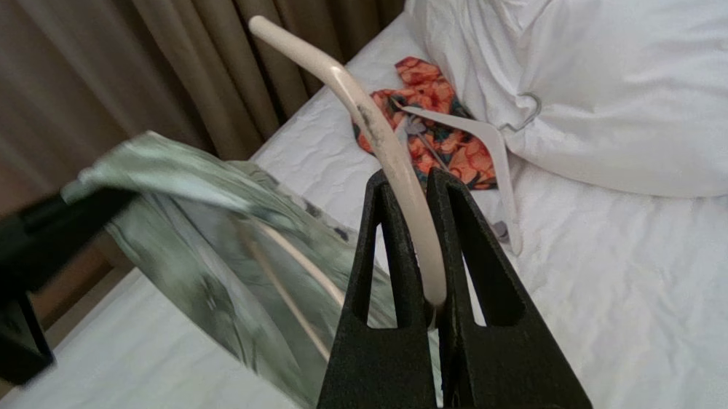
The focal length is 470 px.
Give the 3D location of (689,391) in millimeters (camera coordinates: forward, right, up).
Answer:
(653, 470, -271)

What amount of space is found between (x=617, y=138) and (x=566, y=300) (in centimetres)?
29.5

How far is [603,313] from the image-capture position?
0.748 m

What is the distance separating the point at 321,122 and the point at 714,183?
2.717ft

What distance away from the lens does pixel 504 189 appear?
35.19 inches

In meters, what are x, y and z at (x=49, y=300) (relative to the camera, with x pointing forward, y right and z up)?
(1.733, -1.145, -0.349)

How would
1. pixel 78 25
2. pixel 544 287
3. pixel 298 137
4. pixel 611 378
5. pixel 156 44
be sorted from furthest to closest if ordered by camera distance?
1. pixel 156 44
2. pixel 78 25
3. pixel 298 137
4. pixel 544 287
5. pixel 611 378

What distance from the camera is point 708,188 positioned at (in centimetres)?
78.8

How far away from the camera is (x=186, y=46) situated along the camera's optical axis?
153.0 centimetres

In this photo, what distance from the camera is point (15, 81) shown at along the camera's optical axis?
1393 millimetres

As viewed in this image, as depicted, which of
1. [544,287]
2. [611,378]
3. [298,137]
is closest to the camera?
[611,378]

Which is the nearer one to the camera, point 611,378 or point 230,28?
point 611,378

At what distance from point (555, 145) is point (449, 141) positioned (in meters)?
0.225

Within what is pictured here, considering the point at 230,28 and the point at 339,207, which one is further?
the point at 230,28

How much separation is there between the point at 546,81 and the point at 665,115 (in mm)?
211

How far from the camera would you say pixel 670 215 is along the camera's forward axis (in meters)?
0.827

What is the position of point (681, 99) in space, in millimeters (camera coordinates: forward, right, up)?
(731, 514, 170)

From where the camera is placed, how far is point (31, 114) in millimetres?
1463

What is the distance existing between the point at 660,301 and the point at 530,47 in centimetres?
50.2

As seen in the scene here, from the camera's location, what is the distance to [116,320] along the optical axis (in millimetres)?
922

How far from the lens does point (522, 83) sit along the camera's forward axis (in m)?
0.903

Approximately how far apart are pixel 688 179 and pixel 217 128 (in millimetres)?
1479

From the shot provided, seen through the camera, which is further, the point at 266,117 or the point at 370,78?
the point at 266,117
